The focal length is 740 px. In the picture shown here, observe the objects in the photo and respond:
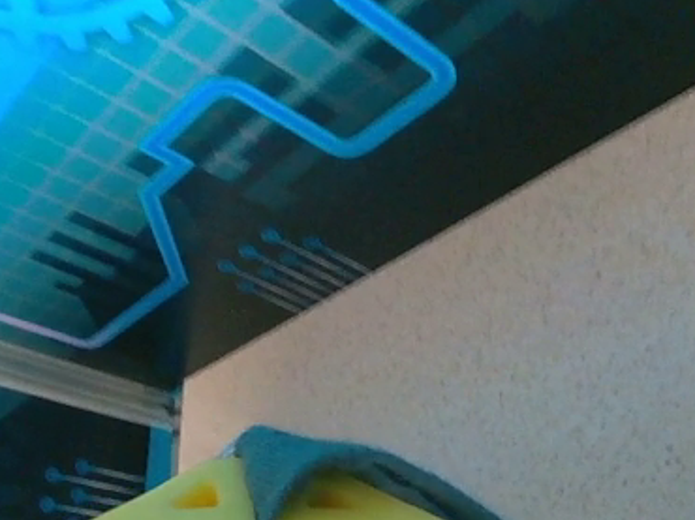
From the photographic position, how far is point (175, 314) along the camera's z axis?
0.847 metres

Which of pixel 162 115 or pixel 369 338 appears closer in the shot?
pixel 162 115

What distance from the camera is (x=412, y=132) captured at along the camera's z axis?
61.6 cm

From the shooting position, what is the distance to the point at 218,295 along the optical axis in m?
0.818

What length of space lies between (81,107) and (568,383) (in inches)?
17.20

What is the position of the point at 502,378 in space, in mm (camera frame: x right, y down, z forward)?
(125, 96, 625)

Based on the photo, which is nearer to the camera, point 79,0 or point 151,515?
point 151,515

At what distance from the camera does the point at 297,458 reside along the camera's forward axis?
0.289ft

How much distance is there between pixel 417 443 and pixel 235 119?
1.062 ft

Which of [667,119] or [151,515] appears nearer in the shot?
[151,515]

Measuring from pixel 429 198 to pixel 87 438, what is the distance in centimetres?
57.9

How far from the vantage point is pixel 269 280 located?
0.795m

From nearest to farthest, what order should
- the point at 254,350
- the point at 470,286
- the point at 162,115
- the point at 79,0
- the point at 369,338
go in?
the point at 79,0
the point at 162,115
the point at 470,286
the point at 369,338
the point at 254,350

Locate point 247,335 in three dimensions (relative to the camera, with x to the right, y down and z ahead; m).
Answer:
(-0.124, 0.091, 0.895)

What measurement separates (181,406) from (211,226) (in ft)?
1.295

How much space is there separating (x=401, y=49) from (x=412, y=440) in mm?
340

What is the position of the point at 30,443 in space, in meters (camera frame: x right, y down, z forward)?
(-0.400, 0.234, 0.897)

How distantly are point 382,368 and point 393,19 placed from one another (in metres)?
0.346

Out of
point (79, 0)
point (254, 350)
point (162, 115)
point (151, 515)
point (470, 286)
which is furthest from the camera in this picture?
point (254, 350)

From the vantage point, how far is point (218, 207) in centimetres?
68.6

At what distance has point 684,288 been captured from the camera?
0.542 m

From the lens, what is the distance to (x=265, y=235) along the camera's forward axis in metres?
0.726

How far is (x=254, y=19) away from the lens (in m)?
0.511
